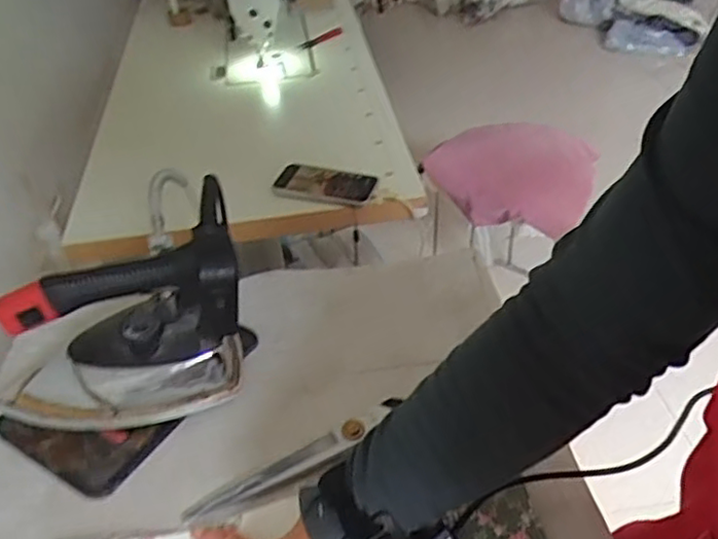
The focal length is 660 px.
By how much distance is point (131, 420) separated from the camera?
572mm

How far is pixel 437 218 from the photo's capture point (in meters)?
1.52

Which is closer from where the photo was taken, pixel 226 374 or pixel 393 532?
pixel 393 532

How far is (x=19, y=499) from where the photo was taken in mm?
525

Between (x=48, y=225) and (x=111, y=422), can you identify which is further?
(x=48, y=225)

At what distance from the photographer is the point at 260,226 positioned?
954 millimetres

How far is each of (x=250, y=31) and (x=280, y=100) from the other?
0.15 metres

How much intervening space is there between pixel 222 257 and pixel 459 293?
266 millimetres

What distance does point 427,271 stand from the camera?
722mm

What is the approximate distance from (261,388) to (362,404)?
0.09m

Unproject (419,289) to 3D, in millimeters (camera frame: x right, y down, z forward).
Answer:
(65, 22, 705)

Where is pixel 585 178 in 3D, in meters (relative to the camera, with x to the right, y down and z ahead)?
(0.552, -0.222, 1.595)

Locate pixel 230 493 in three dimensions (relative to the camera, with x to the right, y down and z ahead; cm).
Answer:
(-10.2, 17.8, 52.2)

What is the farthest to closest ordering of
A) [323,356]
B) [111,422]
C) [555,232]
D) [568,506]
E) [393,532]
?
[555,232] → [323,356] → [111,422] → [568,506] → [393,532]

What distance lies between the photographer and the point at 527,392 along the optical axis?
39.3cm

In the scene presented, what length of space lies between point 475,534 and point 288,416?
19.3 cm

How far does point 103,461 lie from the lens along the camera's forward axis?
557mm

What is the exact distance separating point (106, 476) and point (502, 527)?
32.4 centimetres

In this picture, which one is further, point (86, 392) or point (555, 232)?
point (555, 232)

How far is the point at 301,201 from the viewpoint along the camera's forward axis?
0.96m

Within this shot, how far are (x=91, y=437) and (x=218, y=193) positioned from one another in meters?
0.24

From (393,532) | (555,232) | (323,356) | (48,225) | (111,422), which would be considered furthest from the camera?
(555,232)

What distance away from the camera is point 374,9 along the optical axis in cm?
256.3
